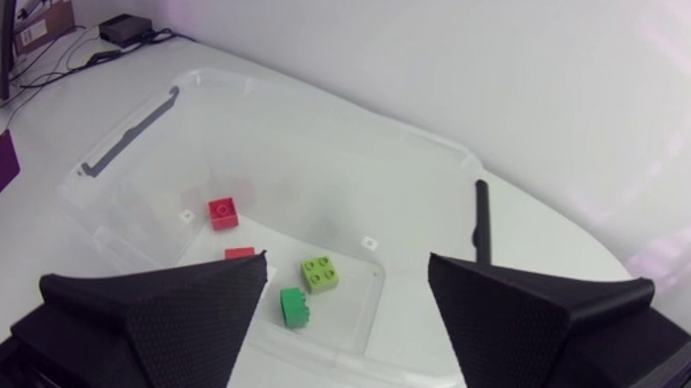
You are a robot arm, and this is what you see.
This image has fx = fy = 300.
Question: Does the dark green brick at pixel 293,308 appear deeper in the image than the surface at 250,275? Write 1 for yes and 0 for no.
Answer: 1

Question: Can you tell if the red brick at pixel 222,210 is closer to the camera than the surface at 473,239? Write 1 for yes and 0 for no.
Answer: 0

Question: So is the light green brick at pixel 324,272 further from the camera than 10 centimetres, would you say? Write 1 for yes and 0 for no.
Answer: 1

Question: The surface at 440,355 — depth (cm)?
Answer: 28.4 centimetres

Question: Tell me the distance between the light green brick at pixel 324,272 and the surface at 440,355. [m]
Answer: 0.160 metres

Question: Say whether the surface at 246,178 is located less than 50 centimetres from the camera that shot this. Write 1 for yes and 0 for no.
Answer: 1

